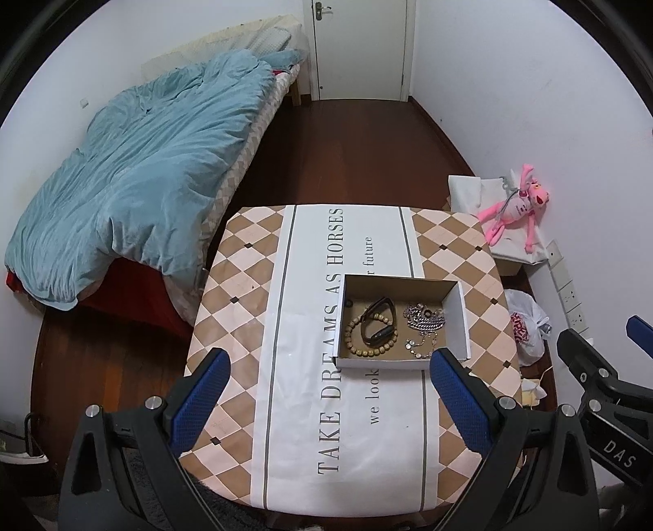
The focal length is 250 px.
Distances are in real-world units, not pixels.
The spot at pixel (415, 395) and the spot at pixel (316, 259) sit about 28.4 cm from each other.
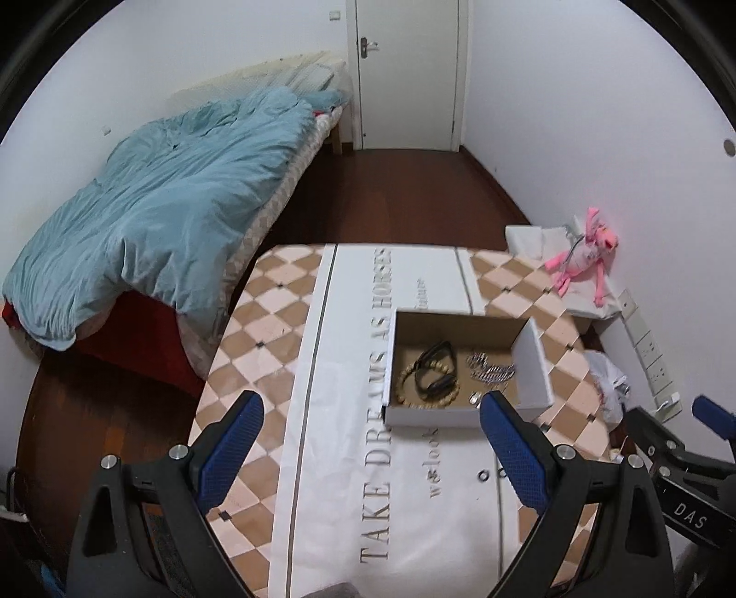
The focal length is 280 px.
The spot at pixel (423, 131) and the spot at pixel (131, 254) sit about 239.2 cm from each other.
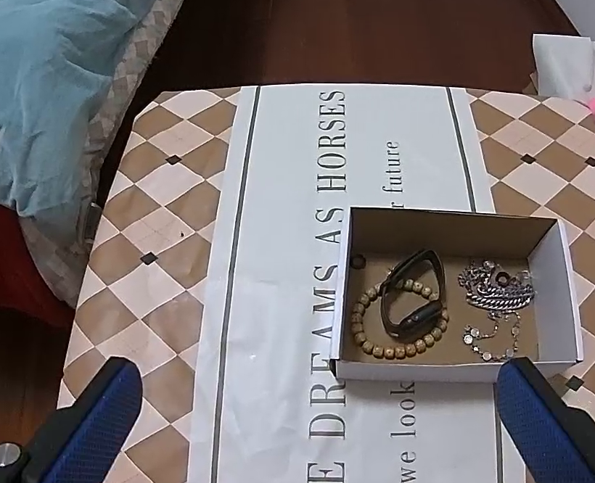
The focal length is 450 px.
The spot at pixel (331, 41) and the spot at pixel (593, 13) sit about 81.3 cm from each other.
